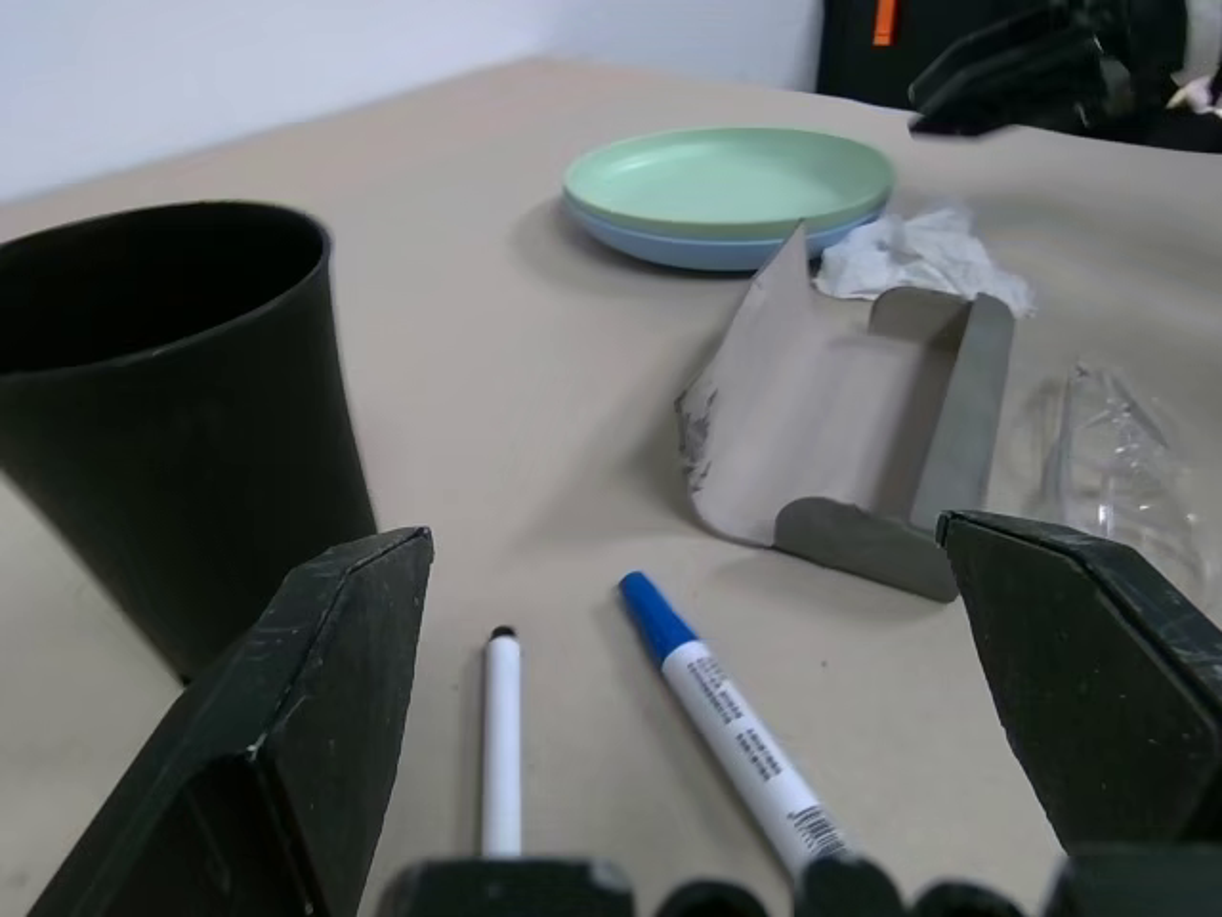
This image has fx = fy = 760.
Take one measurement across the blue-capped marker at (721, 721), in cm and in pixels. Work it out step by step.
Physical size ≈ 1.3 cm
Edges: (702, 734), (747, 705)
Size in pixels = √((747 - 702)² + (734 - 705)²) = 54 px
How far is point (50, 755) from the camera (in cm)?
17.9
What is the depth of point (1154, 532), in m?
0.221
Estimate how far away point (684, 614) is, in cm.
20.6
